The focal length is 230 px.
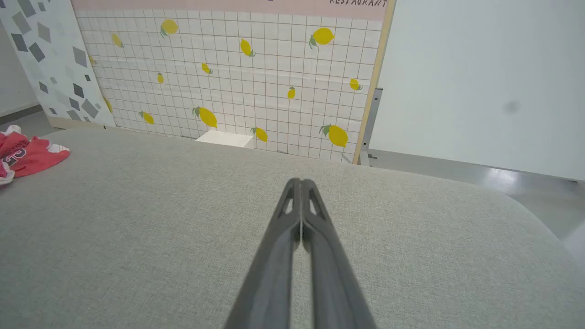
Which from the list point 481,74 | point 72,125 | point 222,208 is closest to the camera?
point 222,208

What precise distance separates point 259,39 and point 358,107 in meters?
0.433

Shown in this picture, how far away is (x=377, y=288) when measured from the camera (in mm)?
234

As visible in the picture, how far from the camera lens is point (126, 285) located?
8.85 inches

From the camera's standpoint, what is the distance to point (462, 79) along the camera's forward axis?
87.3 centimetres

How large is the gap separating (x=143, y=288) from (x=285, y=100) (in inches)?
30.65

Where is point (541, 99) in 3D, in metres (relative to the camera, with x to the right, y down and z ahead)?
(0.970, -0.255, 0.836)

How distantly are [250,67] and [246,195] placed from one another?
2.195ft

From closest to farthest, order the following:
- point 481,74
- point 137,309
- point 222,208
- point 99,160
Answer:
1. point 137,309
2. point 222,208
3. point 99,160
4. point 481,74

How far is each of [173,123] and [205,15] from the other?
0.512 m

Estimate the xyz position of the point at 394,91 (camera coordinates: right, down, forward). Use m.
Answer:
(0.435, -0.310, 0.953)

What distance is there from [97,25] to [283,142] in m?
0.916

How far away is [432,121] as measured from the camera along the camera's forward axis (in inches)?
38.58

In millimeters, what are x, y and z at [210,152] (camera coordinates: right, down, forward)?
(-164, -25, 456)

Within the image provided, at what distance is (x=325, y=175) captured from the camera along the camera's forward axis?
16.17 inches

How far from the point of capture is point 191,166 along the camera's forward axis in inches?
15.88

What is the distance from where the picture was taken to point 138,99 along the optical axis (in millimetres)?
1052

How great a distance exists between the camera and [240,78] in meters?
0.888

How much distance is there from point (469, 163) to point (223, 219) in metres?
1.174

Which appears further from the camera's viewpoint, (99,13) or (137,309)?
(99,13)

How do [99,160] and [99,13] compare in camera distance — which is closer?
[99,160]

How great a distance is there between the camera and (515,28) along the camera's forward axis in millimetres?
753
